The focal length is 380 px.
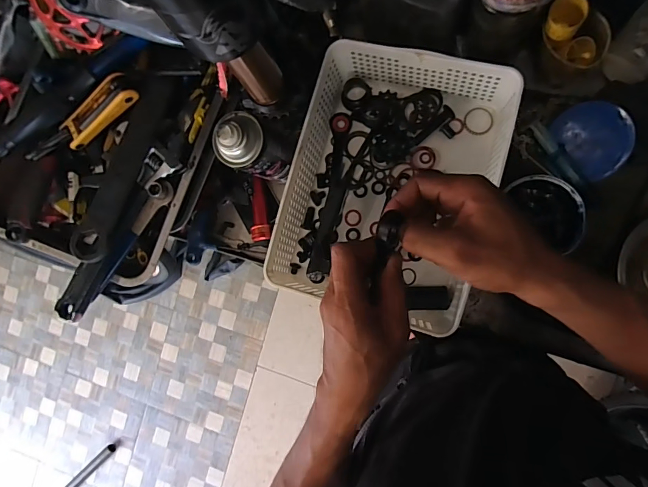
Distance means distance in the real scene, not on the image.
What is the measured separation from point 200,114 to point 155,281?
1.21 m

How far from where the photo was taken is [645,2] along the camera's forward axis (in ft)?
1.41

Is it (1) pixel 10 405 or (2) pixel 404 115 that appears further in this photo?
(1) pixel 10 405

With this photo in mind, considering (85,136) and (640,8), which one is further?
(85,136)

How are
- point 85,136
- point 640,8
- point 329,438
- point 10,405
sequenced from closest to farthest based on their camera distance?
point 329,438 → point 640,8 → point 85,136 → point 10,405

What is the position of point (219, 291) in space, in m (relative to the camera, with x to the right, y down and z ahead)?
(-0.422, 0.195, 1.571)

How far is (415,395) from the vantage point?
416mm

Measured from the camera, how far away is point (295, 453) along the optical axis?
368mm

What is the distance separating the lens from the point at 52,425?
169.6cm

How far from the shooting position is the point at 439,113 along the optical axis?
0.54m

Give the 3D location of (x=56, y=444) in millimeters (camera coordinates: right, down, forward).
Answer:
(-1149, 866, 1668)

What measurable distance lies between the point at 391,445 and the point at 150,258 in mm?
399

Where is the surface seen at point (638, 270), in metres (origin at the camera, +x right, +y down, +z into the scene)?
(0.428, 0.038, 0.505)

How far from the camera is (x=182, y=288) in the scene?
1620mm

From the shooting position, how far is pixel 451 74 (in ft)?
1.61

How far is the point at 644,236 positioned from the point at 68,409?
208.2 centimetres

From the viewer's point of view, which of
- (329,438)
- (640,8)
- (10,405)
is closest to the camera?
(329,438)

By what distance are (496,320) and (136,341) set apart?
155.3 cm

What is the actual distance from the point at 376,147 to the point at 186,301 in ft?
4.24

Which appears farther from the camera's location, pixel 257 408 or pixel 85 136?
pixel 257 408

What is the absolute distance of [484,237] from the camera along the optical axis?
264 millimetres

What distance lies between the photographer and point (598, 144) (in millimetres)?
480

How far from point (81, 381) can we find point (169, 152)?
1595 mm
